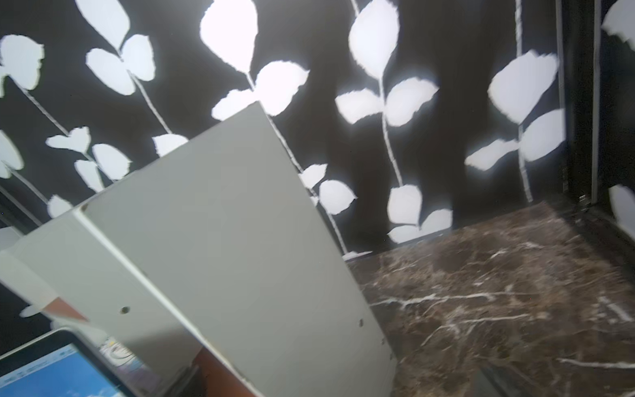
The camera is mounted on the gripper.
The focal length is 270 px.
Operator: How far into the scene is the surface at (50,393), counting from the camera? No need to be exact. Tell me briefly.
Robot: Along the camera's viewing axis, the surface at (50,393) is 209 millimeters out.
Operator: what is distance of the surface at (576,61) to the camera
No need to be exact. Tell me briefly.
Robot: From the viewpoint of this photo, the surface at (576,61) is 372 millimeters away.
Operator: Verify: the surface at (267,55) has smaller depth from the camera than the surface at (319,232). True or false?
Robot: false
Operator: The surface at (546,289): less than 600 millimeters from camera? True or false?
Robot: true
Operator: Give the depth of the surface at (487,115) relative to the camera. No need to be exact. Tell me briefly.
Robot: The distance from the camera to the surface at (487,115) is 427 millimeters.
